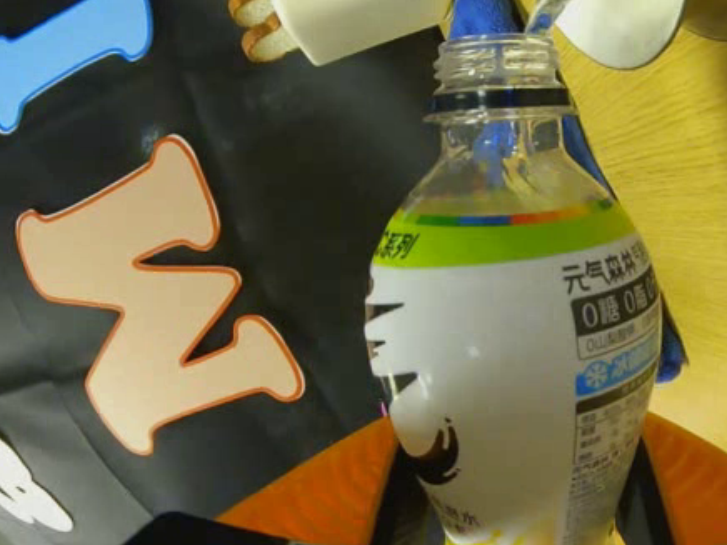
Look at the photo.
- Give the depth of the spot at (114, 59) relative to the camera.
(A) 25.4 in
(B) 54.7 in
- A
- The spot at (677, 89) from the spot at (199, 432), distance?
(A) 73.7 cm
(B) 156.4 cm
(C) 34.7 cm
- A
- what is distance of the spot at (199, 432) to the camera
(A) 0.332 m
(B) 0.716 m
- B
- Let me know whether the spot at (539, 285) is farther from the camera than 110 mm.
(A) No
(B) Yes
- A
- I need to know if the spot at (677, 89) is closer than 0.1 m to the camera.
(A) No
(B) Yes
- A
